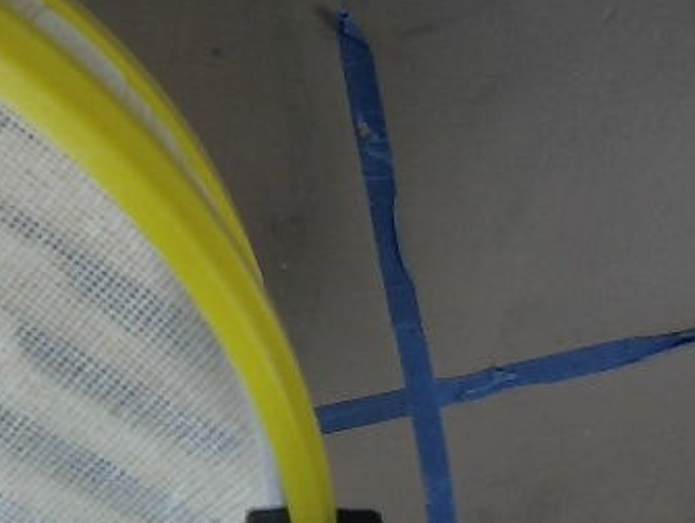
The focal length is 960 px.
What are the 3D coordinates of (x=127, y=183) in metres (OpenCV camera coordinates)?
(-0.027, -0.010, 0.116)

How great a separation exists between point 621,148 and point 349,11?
0.321 ft

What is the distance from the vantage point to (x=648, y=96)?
1.039 ft

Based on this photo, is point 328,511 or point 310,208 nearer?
point 328,511

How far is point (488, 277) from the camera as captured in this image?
0.322 metres

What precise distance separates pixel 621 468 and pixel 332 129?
154 mm

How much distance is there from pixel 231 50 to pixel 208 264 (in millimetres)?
186

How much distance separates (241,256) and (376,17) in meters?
0.188

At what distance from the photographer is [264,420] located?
131 mm

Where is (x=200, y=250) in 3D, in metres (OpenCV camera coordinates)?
(-0.019, -0.001, 0.121)

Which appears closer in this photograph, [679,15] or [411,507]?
[679,15]

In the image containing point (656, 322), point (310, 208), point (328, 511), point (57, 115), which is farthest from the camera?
point (656, 322)

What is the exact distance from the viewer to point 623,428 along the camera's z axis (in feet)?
1.120

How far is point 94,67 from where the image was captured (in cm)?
11.9

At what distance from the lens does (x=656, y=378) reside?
0.339m

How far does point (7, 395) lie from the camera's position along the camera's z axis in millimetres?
157

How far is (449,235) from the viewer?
31.8 centimetres

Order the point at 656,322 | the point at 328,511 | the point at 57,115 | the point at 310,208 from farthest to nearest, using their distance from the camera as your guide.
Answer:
1. the point at 656,322
2. the point at 310,208
3. the point at 328,511
4. the point at 57,115

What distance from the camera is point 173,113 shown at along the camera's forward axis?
13.5cm

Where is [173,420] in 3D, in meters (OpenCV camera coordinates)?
(-0.029, 0.026, 0.158)

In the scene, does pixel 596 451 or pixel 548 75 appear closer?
pixel 548 75

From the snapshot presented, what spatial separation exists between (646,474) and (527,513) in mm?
43

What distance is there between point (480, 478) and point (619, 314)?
7.2 centimetres
